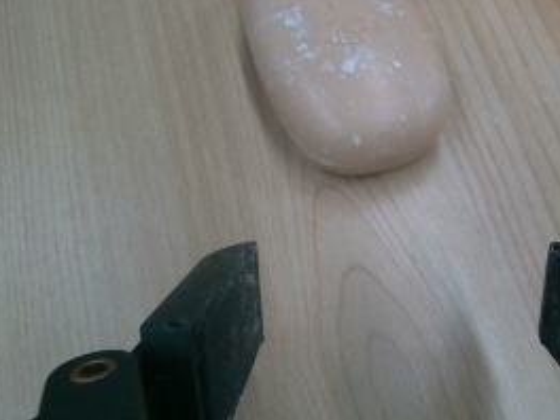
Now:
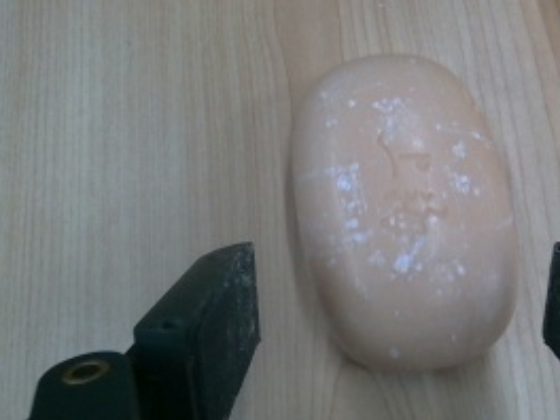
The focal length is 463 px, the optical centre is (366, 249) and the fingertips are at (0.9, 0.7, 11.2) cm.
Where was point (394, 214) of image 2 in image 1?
[335, 34]
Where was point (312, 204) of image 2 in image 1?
[267, 44]
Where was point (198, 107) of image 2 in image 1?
[156, 20]
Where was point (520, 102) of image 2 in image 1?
out of view
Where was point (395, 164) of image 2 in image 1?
[330, 1]
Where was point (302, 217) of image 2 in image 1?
[258, 60]
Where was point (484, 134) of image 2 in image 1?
out of view
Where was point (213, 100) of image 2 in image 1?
[168, 14]
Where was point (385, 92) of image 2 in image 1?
out of view
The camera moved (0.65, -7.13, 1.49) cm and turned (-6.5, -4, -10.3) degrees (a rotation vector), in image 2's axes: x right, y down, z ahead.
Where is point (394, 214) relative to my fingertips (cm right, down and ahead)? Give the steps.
Same point in image 1: (335, 34)
Lens distortion: small
Corrected for the turn = (335, 34) rotated by (6.5, 4, 10.3) degrees = (413, -33)
Shift in y = -33 - 214 = -247 px
Pixels from centre = -33 - 249 = -282 px
Depth = (focal length * move down - pixels from centre * move ahead) / shift = (463 * (-7.13) - (-282) * 1.49) / (-247) = (-3301.19 - (-420.18)) / (-247) = -2881.01 / (-247) = 11.7 cm
Right of the camera = (x - centre x) * depth / focal length = (394 - 366) * 11.7 / 463 = 0.7 cm
Down from the camera = (y - centre y) * depth / focal length = (214 - 249) * 11.7 / 463 = -0.9 cm
Offset = (right, down, depth) - fingertips = (0.7, -0.9, 11.7) - (0.9, 0.7, 11.2) = (-0.2, -1.6, 0.5) cm
Between the fingers? maybe
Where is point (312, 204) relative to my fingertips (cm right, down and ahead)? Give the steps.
Same point in image 1: (267, 44)
Lens distortion: small
Corrected for the turn = (267, 44) rotated by (6.5, 4, 10.3) degrees = (340, -32)
Shift in y = -32 - 204 = -236 px
Pixels from centre = -32 - 249 = -281 px
Depth = (focal length * move down - pixels from centre * move ahead) / shift = (463 * (-7.13) - (-281) * 1.49) / (-236) = (-3301.19 - (-418.69)) / (-236) = -2882.5 / (-236) = 12.2 cm
Right of the camera = (x - centre x) * depth / focal length = (312 - 366) * 12.2 / 463 = -1.4 cm
Down from the camera = (y - centre y) * depth / focal length = (204 - 249) * 12.2 / 463 = -1.2 cm
Offset = (right, down, depth) - fingertips = (-1.4, -1.2, 12.2) - (0.9, 0.7, 11.2) = (-2.3, -1.9, 1.0) cm
Between the fingers? maybe
